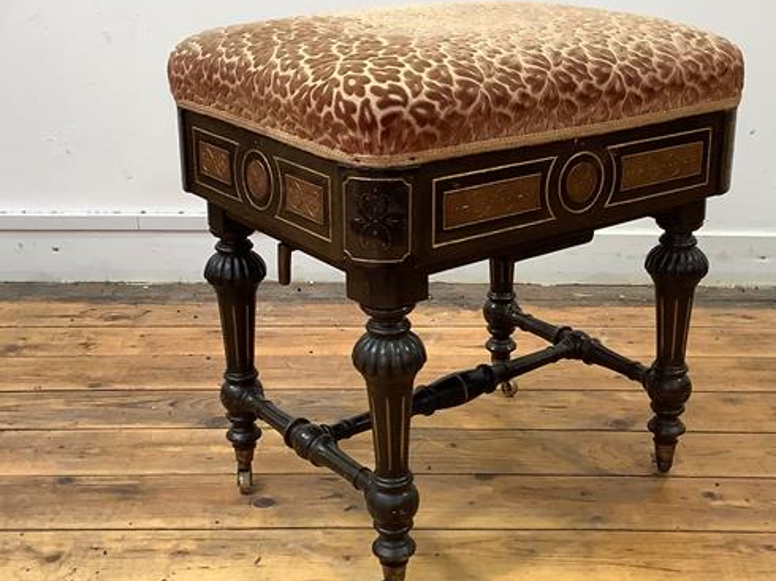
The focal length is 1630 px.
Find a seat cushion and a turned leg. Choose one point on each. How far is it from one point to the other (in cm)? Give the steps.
Seat cushion: at (453, 78), depth ≈ 152.3 cm
Turned leg: at (391, 445), depth ≈ 164.7 cm
Difference in the image plane ≈ 36.4 cm
Depth difference = 164.7 - 152.3 = 12.4 cm
Total distance = √(difference in the image plane² + depth difference²) = √(36.4² + 12.4²) = 38.5 cm
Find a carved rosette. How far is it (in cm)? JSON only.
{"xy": [377, 219], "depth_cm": 152.0}
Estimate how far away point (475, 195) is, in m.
1.569
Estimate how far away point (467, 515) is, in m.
1.901
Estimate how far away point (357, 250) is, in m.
1.536
